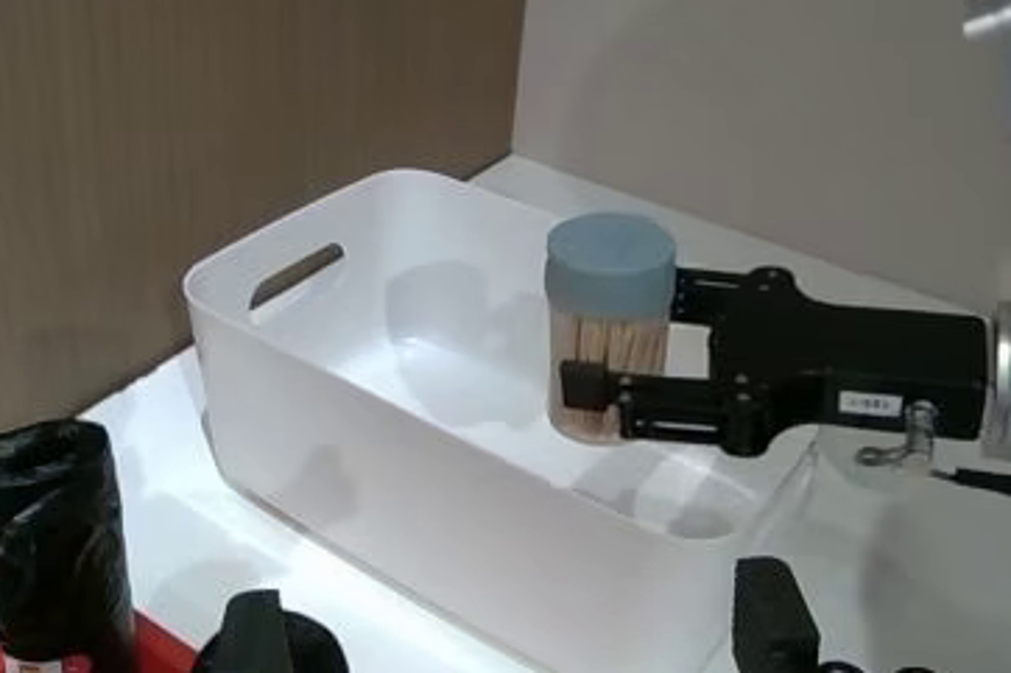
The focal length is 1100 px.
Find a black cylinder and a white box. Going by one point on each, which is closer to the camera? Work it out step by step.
Black cylinder: at (43, 487), depth: about 34.1 cm
White box: at (400, 342), depth: about 69.8 cm
Depths: 34.1 < 69.8
Closer to the camera: black cylinder
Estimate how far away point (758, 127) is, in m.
0.823
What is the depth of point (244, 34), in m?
0.641
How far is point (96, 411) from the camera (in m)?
0.625
